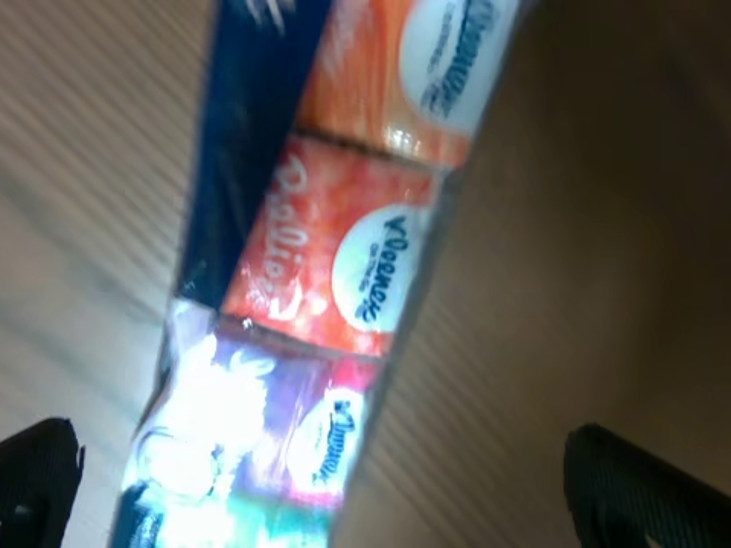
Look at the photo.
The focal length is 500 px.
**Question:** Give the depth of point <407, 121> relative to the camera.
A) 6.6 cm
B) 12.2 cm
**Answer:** B

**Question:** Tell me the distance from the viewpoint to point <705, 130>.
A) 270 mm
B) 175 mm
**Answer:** B

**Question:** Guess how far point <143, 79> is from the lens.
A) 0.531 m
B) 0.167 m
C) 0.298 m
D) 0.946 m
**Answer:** B

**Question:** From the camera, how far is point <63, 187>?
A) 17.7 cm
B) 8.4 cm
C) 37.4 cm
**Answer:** A

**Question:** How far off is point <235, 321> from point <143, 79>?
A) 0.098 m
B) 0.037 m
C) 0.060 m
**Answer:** A

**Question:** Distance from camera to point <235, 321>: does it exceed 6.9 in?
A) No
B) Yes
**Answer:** A

